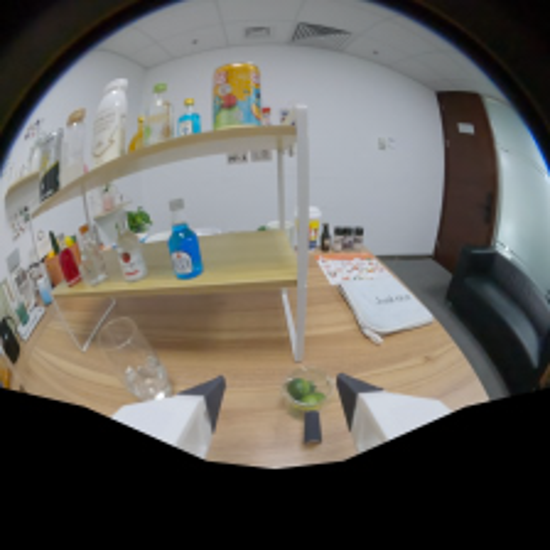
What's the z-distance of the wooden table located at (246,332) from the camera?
15.6 in from the camera.

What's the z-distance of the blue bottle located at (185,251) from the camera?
9.5 in from the camera.

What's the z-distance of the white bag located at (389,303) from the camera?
16.7 in from the camera.

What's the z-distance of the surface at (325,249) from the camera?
28.5 in from the camera.

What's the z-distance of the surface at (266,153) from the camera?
68.2 in from the camera.

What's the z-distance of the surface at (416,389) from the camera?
9.8 in from the camera.

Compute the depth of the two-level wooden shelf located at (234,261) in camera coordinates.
I'd say 11.8 in.

